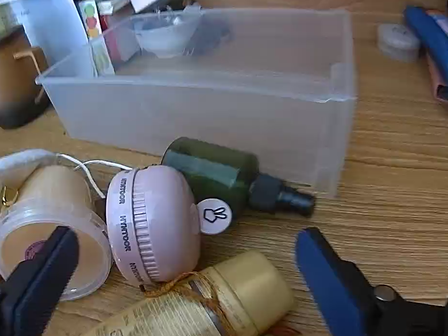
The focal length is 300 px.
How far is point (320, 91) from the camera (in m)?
0.270
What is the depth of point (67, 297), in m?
0.159
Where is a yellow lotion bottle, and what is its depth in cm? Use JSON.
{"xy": [185, 324], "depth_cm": 11.6}
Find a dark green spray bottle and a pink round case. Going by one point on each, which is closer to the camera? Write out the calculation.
Dark green spray bottle: pixel (224, 175), depth ≈ 16.8 cm
Pink round case: pixel (152, 223), depth ≈ 13.0 cm
Depths: 13.0 < 16.8
Closer to the camera: pink round case
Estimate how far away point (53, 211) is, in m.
0.142
